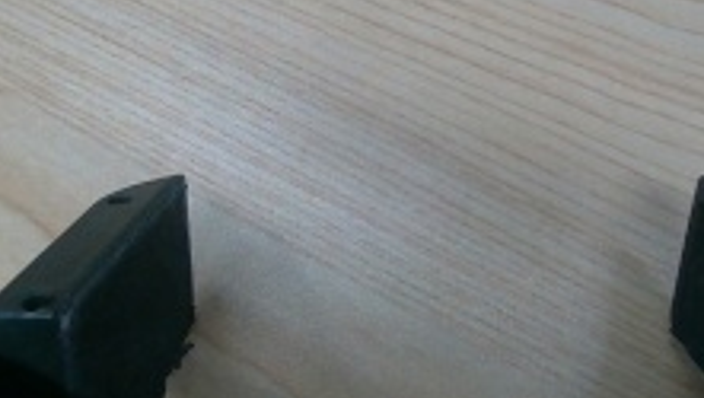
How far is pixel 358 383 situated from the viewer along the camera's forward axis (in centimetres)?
9.9

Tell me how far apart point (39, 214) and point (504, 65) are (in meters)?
0.084

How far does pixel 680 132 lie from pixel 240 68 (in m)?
0.078

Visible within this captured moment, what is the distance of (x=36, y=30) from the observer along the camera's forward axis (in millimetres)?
132

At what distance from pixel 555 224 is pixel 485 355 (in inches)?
0.97

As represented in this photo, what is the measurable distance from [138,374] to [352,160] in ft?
0.175

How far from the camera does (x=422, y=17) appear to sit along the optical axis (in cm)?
13.1

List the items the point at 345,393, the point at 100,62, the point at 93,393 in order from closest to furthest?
1. the point at 93,393
2. the point at 345,393
3. the point at 100,62

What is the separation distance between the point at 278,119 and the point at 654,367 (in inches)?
2.81

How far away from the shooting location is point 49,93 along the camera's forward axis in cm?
12.5

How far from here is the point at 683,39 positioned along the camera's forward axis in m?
0.126

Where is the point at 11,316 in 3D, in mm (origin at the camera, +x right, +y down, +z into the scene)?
(-30, 10, 61)

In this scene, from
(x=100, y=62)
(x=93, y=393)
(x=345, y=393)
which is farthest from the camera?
(x=100, y=62)

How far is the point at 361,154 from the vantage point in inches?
4.61

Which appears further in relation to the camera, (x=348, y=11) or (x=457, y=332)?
(x=348, y=11)

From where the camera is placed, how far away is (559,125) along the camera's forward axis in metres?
0.118

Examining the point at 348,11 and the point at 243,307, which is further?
the point at 348,11

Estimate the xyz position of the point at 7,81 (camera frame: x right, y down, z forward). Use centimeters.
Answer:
(-6.3, -2.2, 12.7)

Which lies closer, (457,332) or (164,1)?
(457,332)

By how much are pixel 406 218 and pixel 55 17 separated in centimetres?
7.9

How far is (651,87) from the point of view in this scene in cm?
12.2

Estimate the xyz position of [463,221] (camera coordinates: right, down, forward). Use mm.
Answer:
(18, 4, 111)

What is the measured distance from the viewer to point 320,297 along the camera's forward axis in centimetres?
10.5
